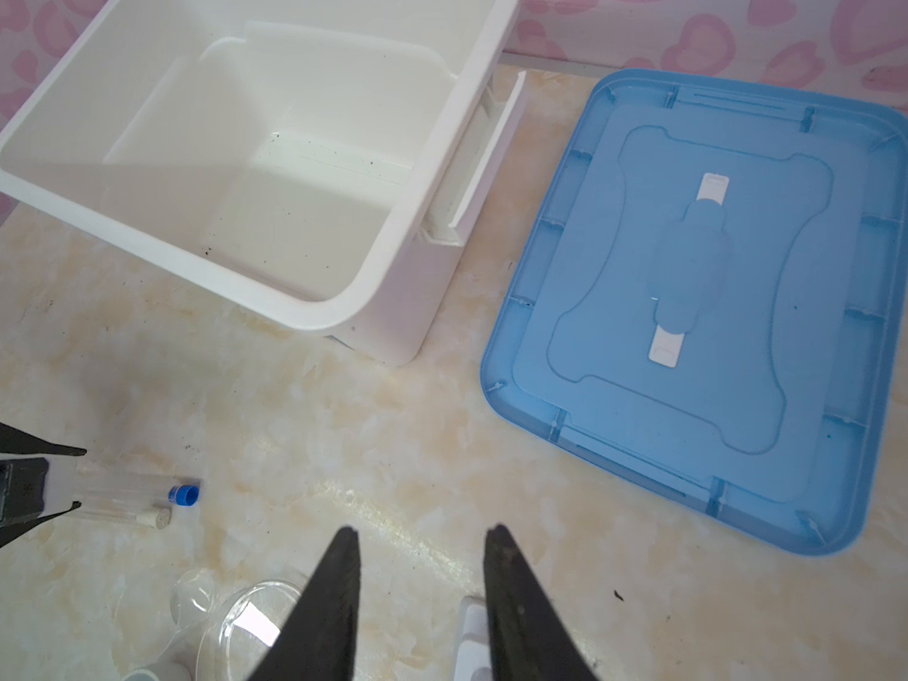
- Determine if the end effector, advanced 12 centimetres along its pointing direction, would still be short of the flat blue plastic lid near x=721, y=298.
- Yes
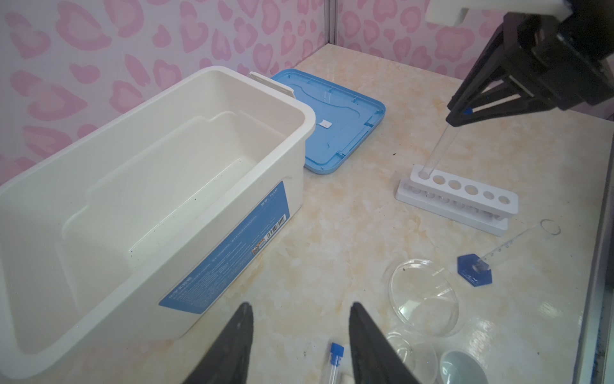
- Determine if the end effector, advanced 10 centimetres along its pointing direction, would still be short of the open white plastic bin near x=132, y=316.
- No
